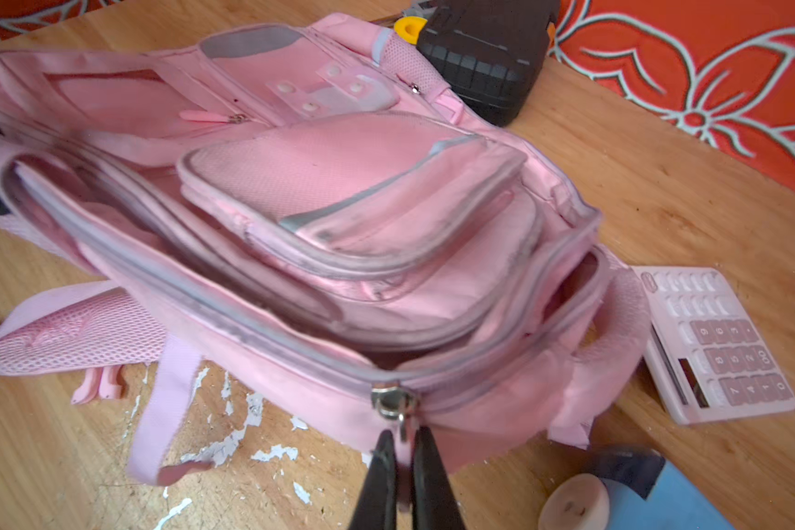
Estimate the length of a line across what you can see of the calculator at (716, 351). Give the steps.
Real span ≈ 13.2 cm
Edges: (705, 267), (725, 420)
Span in the image = √((725 - 705)² + (420 - 267)²) = 154 px
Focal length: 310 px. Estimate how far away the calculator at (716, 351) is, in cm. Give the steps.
Depth = focal length × real span / span in the image = 310 × 13.2 / 154 = 26.6 cm
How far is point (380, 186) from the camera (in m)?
0.14
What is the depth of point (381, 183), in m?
0.15
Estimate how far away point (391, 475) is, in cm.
7.3
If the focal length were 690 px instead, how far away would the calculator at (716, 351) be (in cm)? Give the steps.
Depth = focal length × real span / span in the image = 690 × 13.2 / 154 = 59.1 cm
